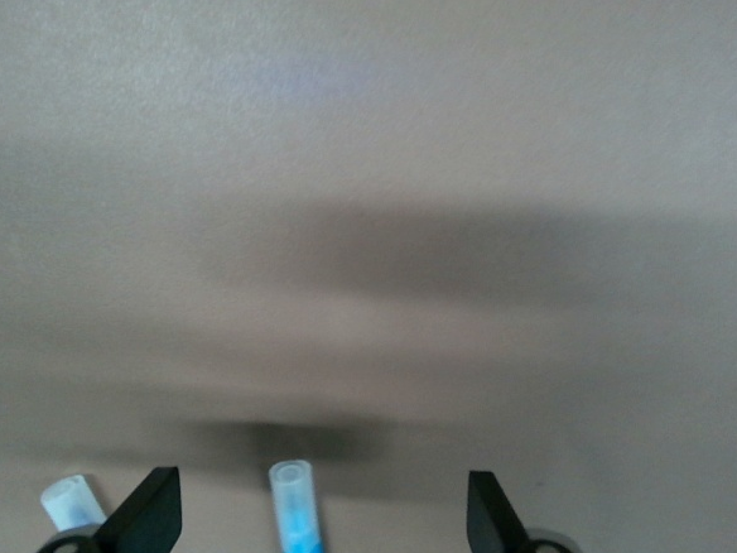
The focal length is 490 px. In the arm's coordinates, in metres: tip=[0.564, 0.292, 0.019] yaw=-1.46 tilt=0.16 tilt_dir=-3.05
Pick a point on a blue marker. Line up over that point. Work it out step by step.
Blue marker: pixel (292, 477)
Going straight down, the gripper lands at: (332, 444)
Gap right in the image ≈ -0.016 m
Gap up in the image ≈ -0.013 m
Image right, in the arm's axes = (cos(yaw), sin(yaw)) = (cos(-1.46), sin(-1.46)) = (0.111, -0.994)
Image up, in the arm's axes = (-sin(yaw), cos(yaw)) = (0.994, 0.111)
Move = gap right × image right + gap up × image up = -0.016 × (0.111, -0.994) + (-0.013) × (0.994, 0.111) = (-0.015, 0.014) m
Target = tip + move = (0.564, 0.292) + (-0.015, 0.014) = (0.549, 0.306) m
Length of the move = √((-0.015)² + 0.014²) = 0.021 m
Lined up already (within 0.02 m)? 0.021 ≥ 0.02, so no
